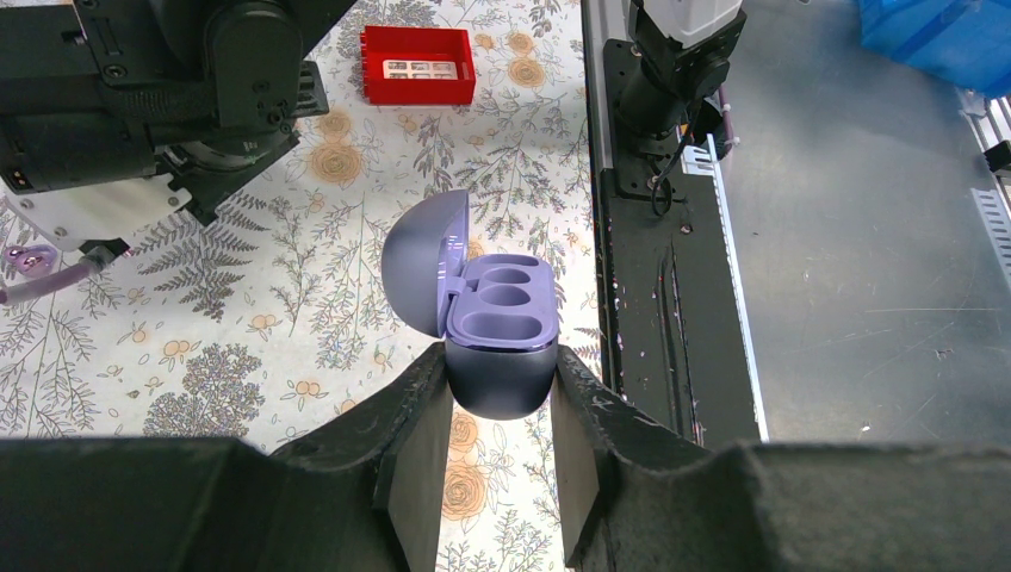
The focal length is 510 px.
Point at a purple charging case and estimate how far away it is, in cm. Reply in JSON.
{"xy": [478, 303], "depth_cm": 12.7}
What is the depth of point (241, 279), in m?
0.391
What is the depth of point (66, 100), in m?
0.200
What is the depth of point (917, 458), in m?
0.034
